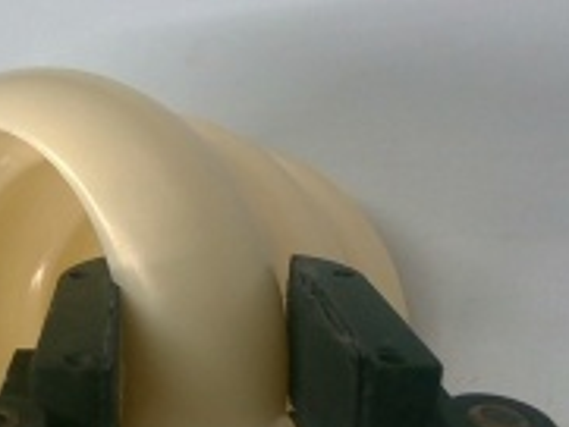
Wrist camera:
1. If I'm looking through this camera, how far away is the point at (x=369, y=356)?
2.9 in
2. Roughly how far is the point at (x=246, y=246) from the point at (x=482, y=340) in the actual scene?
3.7 in
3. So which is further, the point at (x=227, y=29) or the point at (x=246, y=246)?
The point at (x=227, y=29)
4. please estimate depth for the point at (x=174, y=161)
3.8 in
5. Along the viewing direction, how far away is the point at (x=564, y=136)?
6.6 in
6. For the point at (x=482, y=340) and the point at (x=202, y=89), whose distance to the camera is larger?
The point at (x=202, y=89)
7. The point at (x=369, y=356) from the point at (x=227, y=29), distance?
6.2 in
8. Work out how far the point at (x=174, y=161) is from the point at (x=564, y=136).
4.1 in
